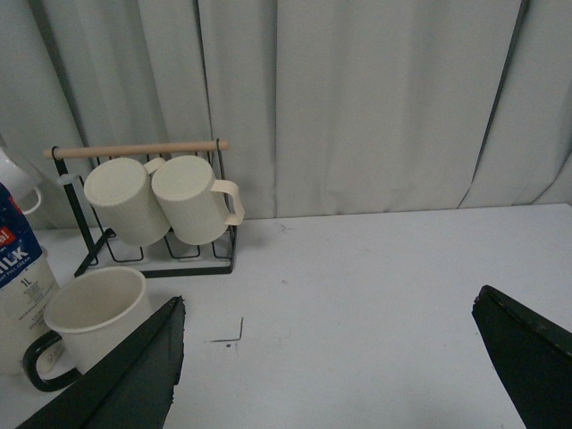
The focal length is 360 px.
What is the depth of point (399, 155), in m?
0.58
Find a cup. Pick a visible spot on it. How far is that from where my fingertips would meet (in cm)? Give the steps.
Where the fingertips would meet: pixel (314, 298), depth ≈ 10.0 cm
Cup: pixel (189, 194), depth ≈ 41.5 cm
Ahead = object depth - fingertip depth = 41.5 - 10.0 = 31.5 cm
Right of the fingertips ≈ -12.1 cm
Down from the fingertips ≈ -5.1 cm
Total distance = √(ahead² + right² + down²) = √(31.5² + (-12.1)² + (-5.1)²) = 34.1 cm
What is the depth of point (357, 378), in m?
0.37
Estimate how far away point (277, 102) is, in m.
0.51
